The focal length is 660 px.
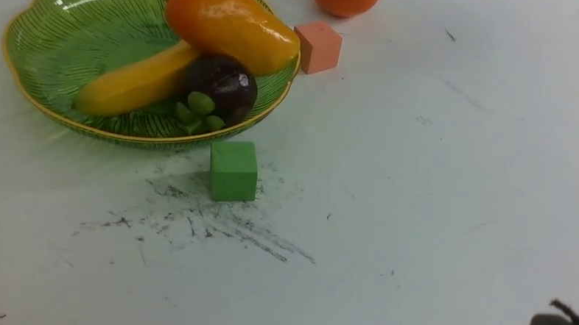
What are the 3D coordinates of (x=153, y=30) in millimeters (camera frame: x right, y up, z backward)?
(-128, 125, -643)

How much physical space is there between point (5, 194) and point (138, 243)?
10.5 cm

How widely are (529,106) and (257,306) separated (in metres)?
0.364

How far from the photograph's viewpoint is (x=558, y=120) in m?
0.648

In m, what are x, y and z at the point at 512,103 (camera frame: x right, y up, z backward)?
(0.222, 0.059, -0.658)

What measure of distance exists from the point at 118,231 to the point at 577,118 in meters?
0.453

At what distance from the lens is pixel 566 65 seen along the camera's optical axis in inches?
28.32

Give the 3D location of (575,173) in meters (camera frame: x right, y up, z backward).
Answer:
(0.260, -0.010, -0.595)

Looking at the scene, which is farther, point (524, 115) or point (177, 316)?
point (524, 115)

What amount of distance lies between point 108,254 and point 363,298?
18.4 cm

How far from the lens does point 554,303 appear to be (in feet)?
1.610

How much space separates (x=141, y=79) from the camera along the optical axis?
0.543m

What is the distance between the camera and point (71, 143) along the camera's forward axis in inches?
21.33

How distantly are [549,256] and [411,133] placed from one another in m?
0.164

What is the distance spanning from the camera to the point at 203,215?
0.509 meters

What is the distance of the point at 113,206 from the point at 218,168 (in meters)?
0.084

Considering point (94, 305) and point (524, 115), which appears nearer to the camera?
point (94, 305)

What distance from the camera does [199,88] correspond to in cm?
53.2

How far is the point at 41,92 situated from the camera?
1.820 ft

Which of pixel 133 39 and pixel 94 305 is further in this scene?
pixel 133 39

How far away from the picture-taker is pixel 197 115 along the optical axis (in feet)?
1.764
